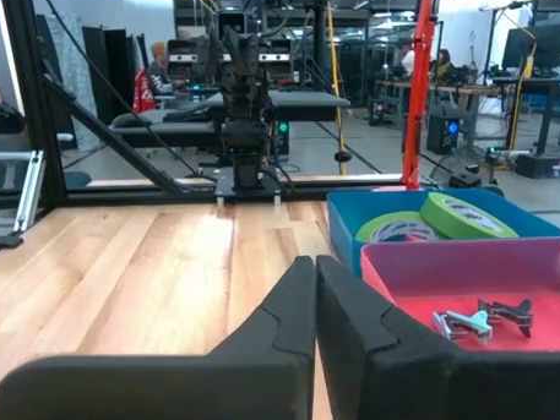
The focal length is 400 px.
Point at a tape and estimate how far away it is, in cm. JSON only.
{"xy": [389, 228], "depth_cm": 54.5}
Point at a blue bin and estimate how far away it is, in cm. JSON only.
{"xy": [357, 207], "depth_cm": 59.6}
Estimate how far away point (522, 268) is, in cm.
44.6
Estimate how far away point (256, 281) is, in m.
0.485
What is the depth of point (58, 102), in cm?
68.9
